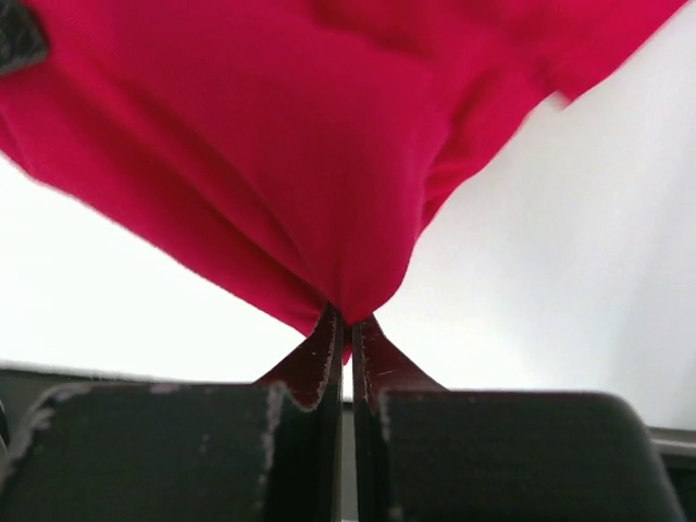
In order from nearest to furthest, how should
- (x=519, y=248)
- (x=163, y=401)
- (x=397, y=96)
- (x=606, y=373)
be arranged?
1. (x=163, y=401)
2. (x=397, y=96)
3. (x=519, y=248)
4. (x=606, y=373)

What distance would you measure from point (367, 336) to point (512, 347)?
18.4 cm

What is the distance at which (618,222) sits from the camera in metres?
0.222

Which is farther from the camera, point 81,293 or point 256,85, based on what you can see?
point 81,293

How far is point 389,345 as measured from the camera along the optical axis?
0.339 feet

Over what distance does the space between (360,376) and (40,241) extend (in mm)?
263

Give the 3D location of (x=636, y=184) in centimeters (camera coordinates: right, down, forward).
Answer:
(14.4, -4.0, 21.3)

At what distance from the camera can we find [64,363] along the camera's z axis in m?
0.304

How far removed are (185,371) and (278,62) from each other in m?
0.225

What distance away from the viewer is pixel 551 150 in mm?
210

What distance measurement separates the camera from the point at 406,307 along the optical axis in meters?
0.257

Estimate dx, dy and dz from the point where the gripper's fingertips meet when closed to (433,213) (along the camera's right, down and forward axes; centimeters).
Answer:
(4.3, -4.3, 7.2)

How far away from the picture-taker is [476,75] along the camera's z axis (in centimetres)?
18.1

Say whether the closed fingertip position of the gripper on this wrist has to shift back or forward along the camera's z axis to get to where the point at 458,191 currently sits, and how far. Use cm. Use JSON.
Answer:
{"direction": "forward", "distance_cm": 7.4}

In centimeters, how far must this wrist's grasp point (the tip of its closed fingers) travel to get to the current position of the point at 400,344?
12.8

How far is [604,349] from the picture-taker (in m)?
0.257

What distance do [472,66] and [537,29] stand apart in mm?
30

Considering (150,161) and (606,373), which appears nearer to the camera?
(150,161)

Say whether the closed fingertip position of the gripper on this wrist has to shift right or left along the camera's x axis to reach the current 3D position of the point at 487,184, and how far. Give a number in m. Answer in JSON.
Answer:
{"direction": "right", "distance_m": 0.071}

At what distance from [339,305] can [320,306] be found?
13 millimetres

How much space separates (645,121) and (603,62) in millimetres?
41

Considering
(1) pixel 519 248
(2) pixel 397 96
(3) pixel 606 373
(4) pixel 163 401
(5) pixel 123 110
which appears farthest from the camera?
(3) pixel 606 373

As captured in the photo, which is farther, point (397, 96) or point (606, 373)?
point (606, 373)

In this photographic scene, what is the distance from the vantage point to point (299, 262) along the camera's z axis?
0.147 meters

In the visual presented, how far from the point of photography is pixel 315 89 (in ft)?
0.502

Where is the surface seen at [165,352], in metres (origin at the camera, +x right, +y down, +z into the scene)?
(-0.128, 0.061, 0.290)

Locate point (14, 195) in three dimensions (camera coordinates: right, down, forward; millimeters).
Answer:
(-199, -41, 248)
